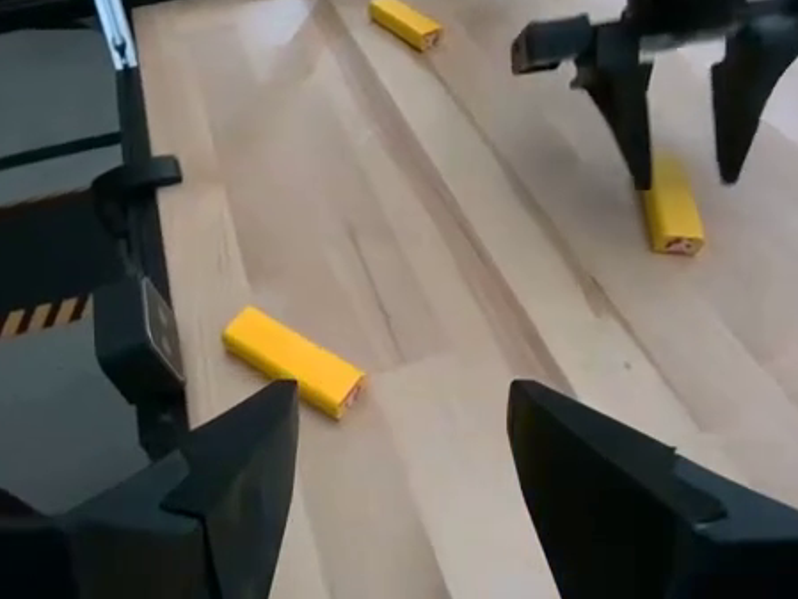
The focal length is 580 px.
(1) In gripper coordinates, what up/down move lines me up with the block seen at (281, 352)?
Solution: You'd move 68 mm down.
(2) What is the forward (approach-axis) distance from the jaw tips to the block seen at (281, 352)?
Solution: The block seen at (281, 352): 161 mm.
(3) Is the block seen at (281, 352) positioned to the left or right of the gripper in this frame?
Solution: From what I can see, left.
